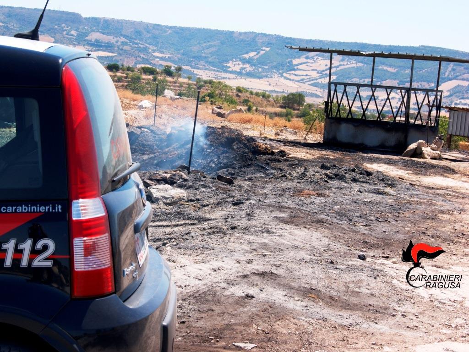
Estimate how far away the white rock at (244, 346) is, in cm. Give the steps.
Edges: (232, 344), (256, 345)
True size ≈ 19.4 cm
Size in pixels = sqrt((256 - 232)^2 + (345 - 344)^2) = 24 px
Focal length ≈ 510 px
Distance = focal length * true size / size in pixels = 510 * 19.4 / 24 = 412.2 cm
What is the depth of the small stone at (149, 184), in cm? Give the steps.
Edges: (142, 183), (155, 183)
True size ≈ 23.8 cm
Size in pixels = 155 - 142 = 13 px
Distance = focal length * true size / size in pixels = 510 * 23.8 / 13 = 933.7 cm
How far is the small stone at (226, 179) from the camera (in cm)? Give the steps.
Edges: (216, 176), (233, 182)
True size ≈ 39.8 cm
Size in pixels = sqrt((233 - 216)^2 + (182 - 176)^2) = 18 px
Distance = focal length * true size / size in pixels = 510 * 39.8 / 18 = 1127.7 cm
